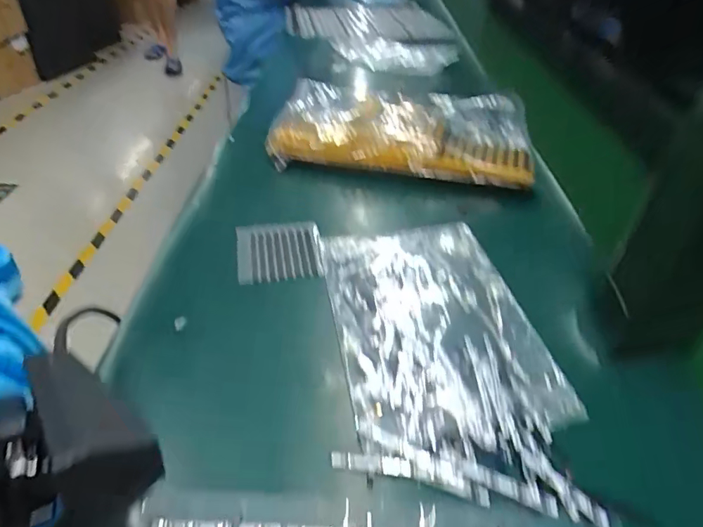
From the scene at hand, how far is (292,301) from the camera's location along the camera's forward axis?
1.109ft

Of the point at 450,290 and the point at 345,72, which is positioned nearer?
the point at 450,290

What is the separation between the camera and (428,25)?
1065 mm

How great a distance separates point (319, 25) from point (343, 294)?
3.405 ft

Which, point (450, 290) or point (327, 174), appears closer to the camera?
point (450, 290)

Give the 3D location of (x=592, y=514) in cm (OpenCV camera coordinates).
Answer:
(11.7, 12.2, 22.8)

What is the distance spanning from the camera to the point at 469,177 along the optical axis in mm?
449

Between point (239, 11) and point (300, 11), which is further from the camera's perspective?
point (239, 11)

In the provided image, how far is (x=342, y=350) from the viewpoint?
0.994 ft

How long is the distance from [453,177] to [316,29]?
2.952 ft

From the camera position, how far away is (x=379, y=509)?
8.91 inches

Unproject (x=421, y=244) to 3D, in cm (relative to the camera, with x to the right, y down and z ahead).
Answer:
(5.7, -1.5, 38.6)

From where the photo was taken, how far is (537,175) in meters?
0.444

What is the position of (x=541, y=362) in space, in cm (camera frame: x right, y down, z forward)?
(11.6, 6.0, 28.8)

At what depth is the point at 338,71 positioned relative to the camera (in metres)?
0.841

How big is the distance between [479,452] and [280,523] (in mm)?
109

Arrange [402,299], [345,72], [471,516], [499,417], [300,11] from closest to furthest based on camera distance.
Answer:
[471,516]
[499,417]
[402,299]
[345,72]
[300,11]

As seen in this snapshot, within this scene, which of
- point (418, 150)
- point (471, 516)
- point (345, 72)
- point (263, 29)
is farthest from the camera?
point (263, 29)

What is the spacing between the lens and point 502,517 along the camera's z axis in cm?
22.7

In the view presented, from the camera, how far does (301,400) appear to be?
0.911ft

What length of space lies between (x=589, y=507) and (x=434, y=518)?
77 millimetres

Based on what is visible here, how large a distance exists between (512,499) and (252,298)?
0.208 meters

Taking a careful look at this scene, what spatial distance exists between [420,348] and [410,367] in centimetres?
1.8
